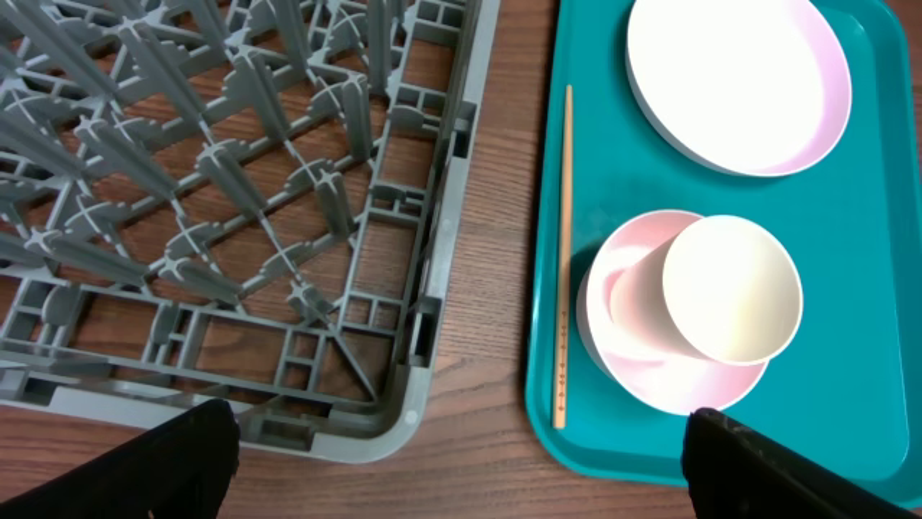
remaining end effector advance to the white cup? 0.127 meters
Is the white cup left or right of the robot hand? Right
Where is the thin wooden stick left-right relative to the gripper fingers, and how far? Right by 0.076 meters
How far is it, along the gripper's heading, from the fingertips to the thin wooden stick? 0.276 meters
